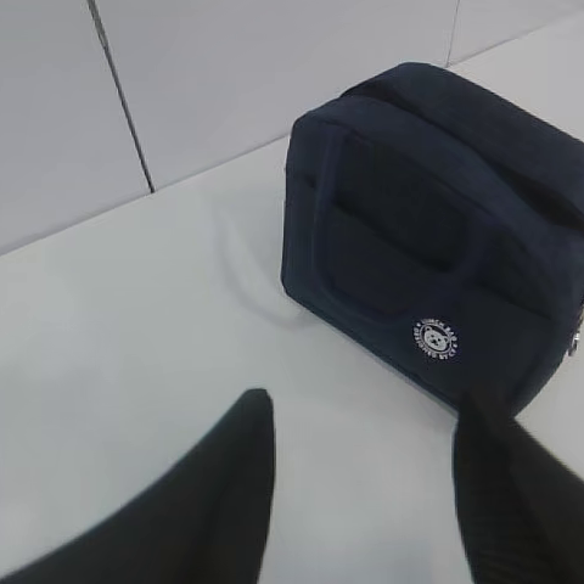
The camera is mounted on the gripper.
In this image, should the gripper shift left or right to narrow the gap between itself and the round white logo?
Right
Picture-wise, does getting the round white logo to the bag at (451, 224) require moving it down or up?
Up
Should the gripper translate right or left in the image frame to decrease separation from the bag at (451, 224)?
Right
